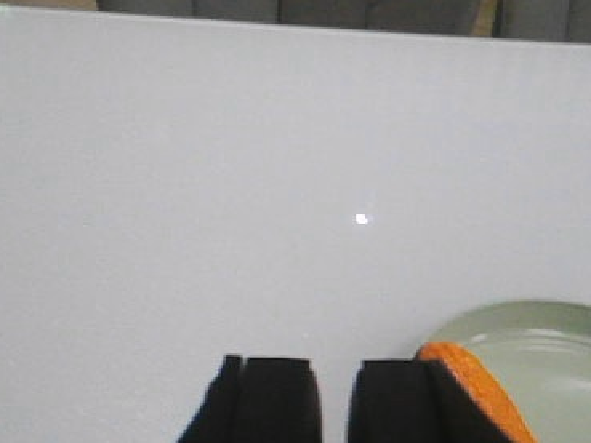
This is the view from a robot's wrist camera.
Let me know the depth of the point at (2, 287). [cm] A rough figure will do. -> I'd estimate 49 cm.
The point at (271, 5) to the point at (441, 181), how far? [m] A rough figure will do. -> I'd say 0.58 m.
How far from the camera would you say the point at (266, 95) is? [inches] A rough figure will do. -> 28 in.
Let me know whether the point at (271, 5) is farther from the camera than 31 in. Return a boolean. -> true
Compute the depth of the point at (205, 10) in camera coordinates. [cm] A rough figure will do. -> It's 106 cm away.
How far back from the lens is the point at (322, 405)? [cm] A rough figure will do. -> About 42 cm.
